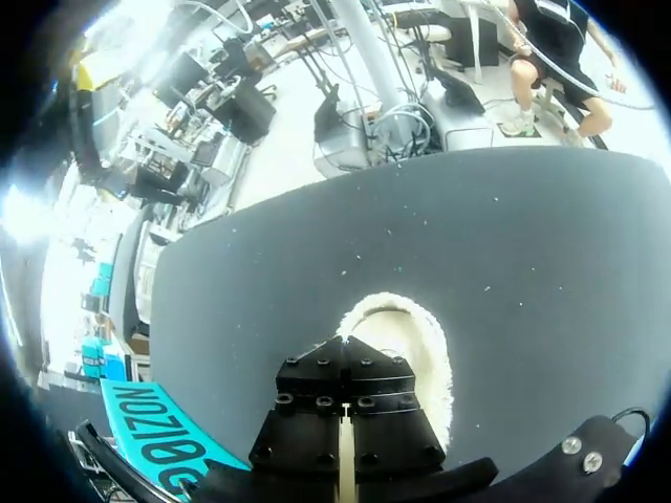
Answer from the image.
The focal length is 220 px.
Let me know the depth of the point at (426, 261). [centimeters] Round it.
Seen from the camera, the point at (426, 261) lies at a depth of 17 cm.
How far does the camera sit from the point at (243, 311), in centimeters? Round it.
The camera sees the point at (243, 311) at a depth of 23 cm.
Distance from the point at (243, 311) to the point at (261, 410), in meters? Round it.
Straight-line distance, the point at (261, 410) to the point at (243, 311): 0.11 m.
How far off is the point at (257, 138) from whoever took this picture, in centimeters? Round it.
Measured from the camera, the point at (257, 138) is 172 cm away.
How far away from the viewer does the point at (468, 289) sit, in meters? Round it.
Seen from the camera, the point at (468, 289) lies at a depth of 0.15 m.
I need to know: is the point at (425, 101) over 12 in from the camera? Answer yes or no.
yes
